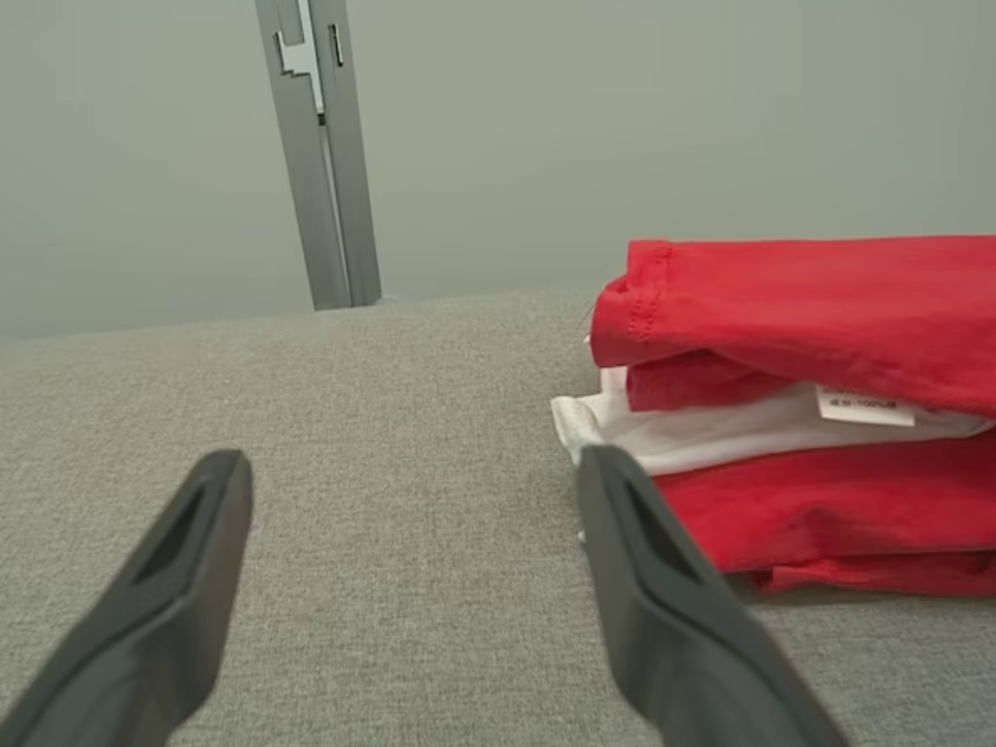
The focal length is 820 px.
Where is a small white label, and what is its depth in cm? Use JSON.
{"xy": [864, 407], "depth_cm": 23.0}
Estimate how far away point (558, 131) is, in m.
0.650
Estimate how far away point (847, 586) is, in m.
0.250
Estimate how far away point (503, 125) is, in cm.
64.7
